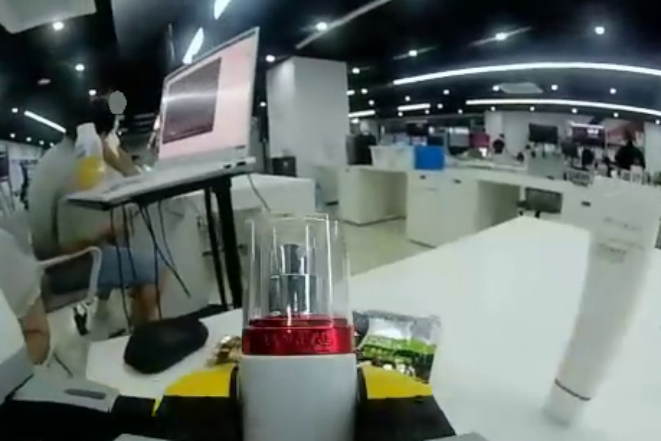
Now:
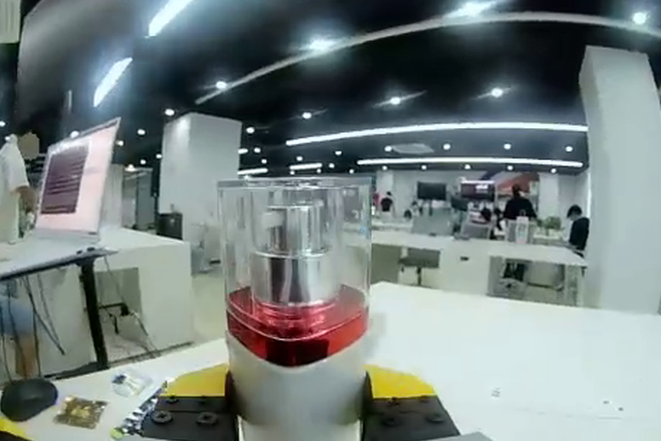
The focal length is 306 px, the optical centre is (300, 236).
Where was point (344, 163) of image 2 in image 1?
[453, 103]
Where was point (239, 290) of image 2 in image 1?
moved
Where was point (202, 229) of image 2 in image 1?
[316, 171]
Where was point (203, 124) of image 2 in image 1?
[307, 68]
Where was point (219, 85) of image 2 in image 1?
[319, 27]
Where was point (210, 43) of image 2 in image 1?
out of view
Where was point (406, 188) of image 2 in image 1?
[517, 129]
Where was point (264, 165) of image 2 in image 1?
[371, 106]
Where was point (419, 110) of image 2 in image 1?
[523, 47]
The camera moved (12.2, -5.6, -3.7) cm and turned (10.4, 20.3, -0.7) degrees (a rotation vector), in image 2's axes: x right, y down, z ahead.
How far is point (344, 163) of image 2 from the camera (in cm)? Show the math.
Same point in image 1: (453, 103)
Lens distortion: too large to triangulate
Depth ≈ 555.7 cm
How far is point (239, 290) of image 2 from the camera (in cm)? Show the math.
Same point in image 1: it moved, so can't triangulate
Depth ≈ 8.5 cm
